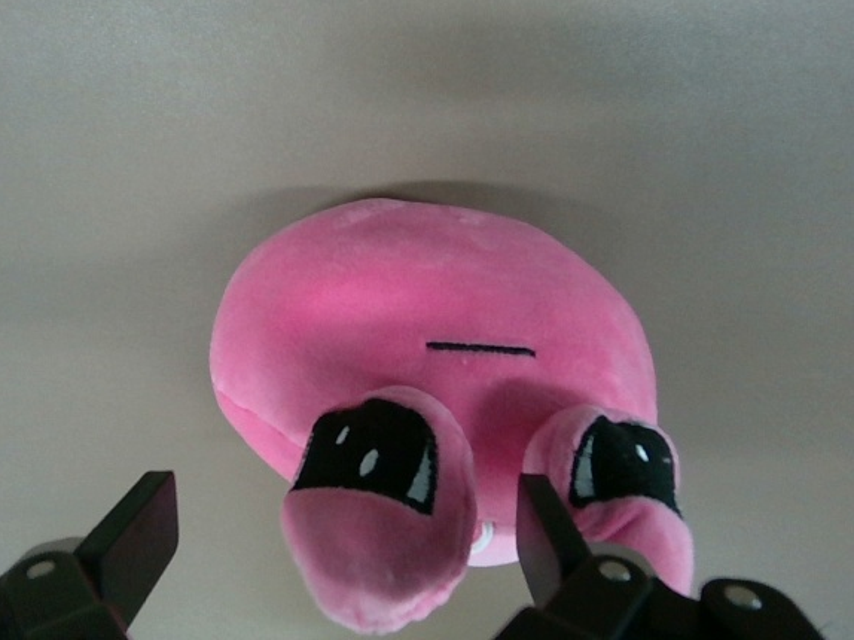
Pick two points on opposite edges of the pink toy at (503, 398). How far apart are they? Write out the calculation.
Actual size ≈ 15.5 cm
Edge pixels: (240, 433), (653, 379)
Size in the image = √((653 − 240)² + (433 − 379)²) = 417 px
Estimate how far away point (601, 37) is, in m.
0.265
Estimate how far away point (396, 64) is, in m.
0.268
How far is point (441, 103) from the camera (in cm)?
27.5
